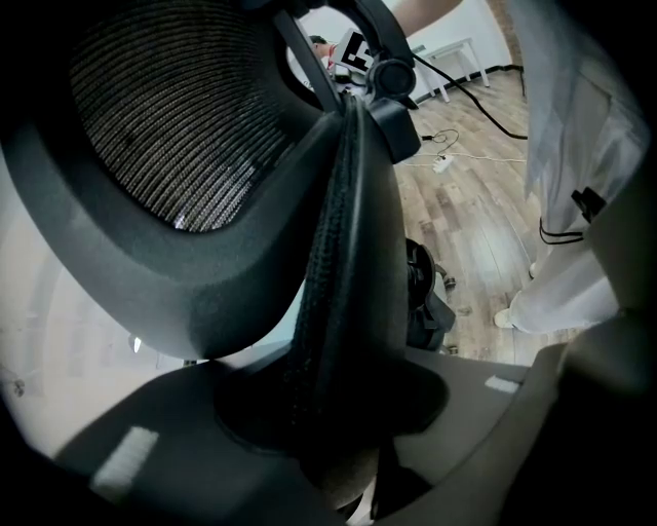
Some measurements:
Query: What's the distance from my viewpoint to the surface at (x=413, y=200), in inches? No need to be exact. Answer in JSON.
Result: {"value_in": 48}
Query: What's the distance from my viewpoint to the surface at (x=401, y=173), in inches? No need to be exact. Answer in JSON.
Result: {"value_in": 56}
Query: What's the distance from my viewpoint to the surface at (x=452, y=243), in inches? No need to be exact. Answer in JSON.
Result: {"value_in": 34}
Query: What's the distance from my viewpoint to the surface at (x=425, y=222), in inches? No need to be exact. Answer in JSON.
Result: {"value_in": 42}
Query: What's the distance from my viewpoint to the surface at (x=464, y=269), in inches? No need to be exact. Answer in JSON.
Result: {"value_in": 30}
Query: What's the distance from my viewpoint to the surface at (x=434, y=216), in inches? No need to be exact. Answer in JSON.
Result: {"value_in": 40}
